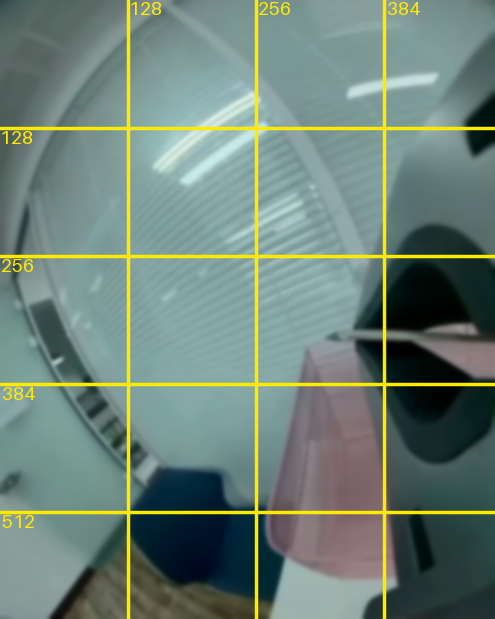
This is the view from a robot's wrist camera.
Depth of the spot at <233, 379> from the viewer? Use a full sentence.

From the lens, the spot at <233, 379> is about 50.2 centimeters away.

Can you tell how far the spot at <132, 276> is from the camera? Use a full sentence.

Judging by eye, the spot at <132, 276> is 54.0 centimeters from the camera.

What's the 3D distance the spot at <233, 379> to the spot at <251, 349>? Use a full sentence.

The actual distance between the spot at <233, 379> and the spot at <251, 349> is close to 11.1 centimeters.

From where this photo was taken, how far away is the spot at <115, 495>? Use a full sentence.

Judging by eye, the spot at <115, 495> is 98.1 centimeters from the camera.

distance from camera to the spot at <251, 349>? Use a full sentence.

The depth of the spot at <251, 349> is 46.2 centimeters.

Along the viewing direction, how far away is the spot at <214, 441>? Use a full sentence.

The spot at <214, 441> sits 60.4 centimeters from the camera.

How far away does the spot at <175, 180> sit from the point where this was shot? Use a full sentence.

In camera coordinates, the spot at <175, 180> has a depth of 42.8 centimeters.

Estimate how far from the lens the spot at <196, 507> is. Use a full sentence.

The spot at <196, 507> has a depth from the camera of 47.9 centimeters.

